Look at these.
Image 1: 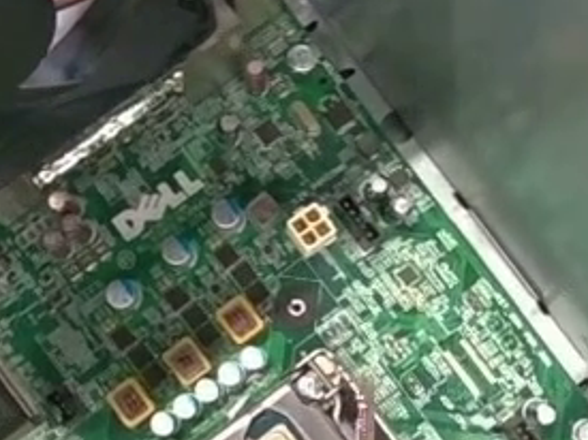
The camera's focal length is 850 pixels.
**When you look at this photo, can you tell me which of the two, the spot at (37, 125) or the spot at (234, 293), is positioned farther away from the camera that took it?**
The spot at (234, 293)

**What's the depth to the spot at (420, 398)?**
23.0cm

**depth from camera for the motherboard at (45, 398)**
22.7cm

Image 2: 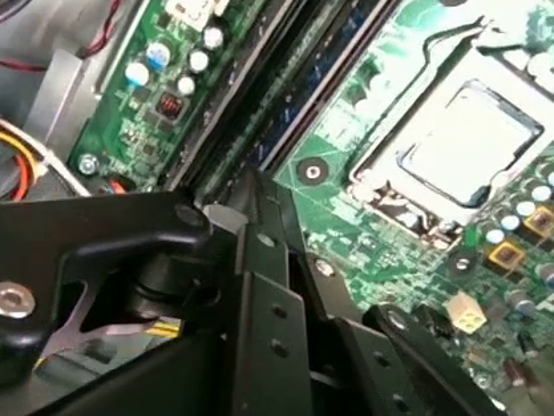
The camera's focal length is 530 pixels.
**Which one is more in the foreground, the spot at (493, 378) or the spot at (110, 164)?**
The spot at (110, 164)

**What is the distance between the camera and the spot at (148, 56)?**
17.2cm

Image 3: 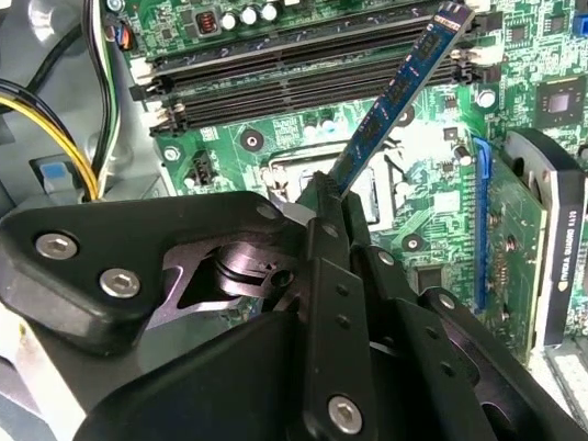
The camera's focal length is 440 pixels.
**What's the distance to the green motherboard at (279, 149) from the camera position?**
22.4cm

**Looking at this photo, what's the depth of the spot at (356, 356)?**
7.8cm

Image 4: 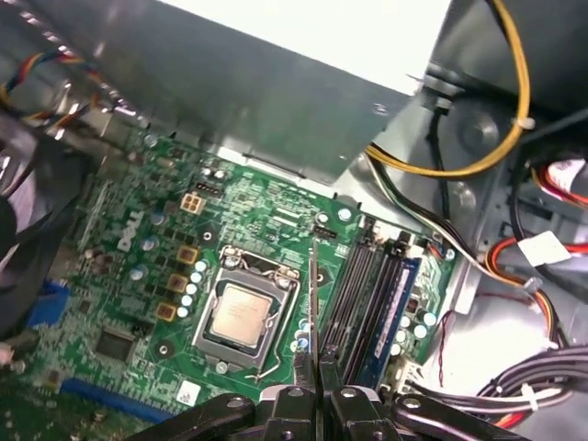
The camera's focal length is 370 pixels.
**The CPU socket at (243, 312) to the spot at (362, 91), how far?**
15.9cm

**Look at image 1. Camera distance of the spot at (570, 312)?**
22.9cm

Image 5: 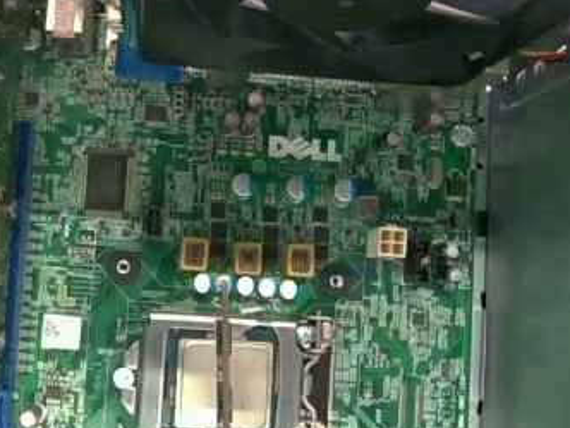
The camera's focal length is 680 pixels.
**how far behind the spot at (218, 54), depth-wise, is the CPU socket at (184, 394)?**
3.6cm

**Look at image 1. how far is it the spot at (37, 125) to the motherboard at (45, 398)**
8.0cm

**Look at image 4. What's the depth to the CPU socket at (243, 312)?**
22.1cm

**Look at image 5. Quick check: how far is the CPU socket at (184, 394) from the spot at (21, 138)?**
10.2cm

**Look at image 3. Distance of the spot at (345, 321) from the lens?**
8.6cm

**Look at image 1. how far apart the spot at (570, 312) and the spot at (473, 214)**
4.0cm

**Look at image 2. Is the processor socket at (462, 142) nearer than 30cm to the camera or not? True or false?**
True

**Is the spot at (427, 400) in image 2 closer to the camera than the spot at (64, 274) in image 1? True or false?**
True

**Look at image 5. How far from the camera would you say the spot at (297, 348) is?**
23.5cm

